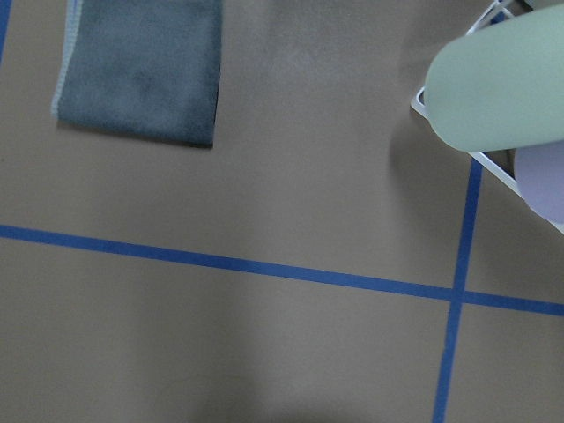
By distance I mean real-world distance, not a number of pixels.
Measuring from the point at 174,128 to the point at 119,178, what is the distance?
61mm

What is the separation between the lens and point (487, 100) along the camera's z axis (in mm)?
232

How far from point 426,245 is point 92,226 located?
270 mm

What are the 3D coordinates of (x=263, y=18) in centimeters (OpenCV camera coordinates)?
(-1.6, -15.6, 33.1)

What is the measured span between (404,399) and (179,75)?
316 millimetres

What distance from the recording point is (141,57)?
0.320m

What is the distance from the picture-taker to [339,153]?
1.089ft

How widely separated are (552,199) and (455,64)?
0.340 ft

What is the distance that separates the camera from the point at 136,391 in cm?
32.6

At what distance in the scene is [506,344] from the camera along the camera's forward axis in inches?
13.12

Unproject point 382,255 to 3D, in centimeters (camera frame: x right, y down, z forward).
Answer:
(8.1, 3.7, 33.2)

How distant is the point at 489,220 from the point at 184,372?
27.7cm

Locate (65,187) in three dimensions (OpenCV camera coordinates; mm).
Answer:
(-174, -18, 326)

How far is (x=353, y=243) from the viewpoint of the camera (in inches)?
13.05

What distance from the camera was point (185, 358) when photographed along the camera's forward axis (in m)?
0.328

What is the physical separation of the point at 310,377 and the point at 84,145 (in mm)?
261

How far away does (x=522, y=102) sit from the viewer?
0.217m

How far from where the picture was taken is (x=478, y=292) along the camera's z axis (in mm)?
333
